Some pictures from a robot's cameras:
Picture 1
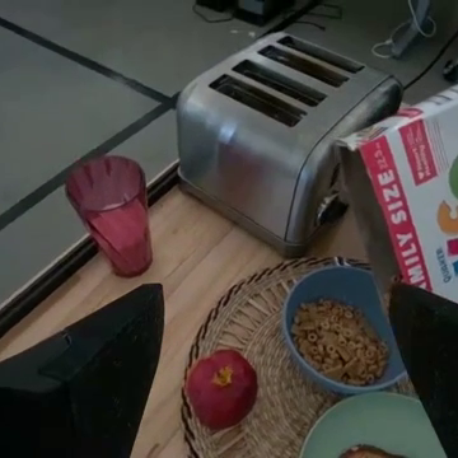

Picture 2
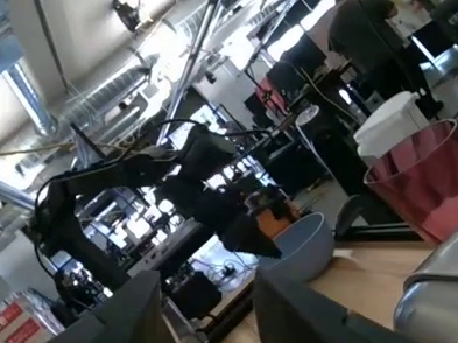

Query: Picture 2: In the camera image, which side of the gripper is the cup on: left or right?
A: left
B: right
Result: B: right
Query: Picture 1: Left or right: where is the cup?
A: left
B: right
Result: A: left
